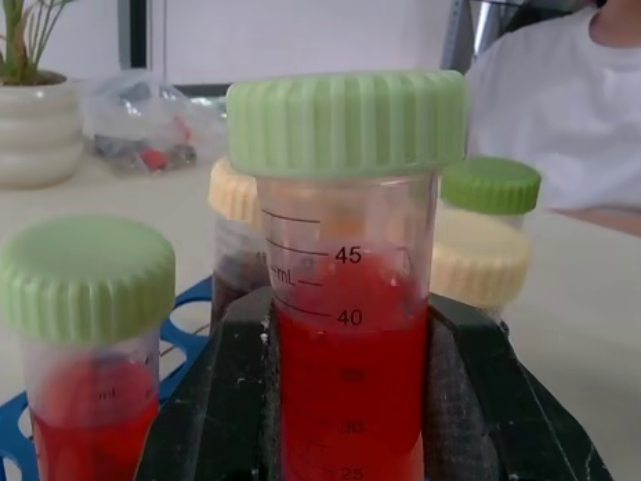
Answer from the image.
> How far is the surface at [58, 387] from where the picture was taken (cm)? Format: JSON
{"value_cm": 11.2}
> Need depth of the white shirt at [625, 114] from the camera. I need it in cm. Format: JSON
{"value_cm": 78.6}
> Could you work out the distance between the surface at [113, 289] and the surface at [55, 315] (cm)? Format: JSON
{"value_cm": 1.2}
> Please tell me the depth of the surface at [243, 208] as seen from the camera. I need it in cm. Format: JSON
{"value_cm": 16.4}
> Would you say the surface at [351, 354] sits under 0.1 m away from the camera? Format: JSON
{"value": true}
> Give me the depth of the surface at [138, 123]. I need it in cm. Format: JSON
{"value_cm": 56.9}
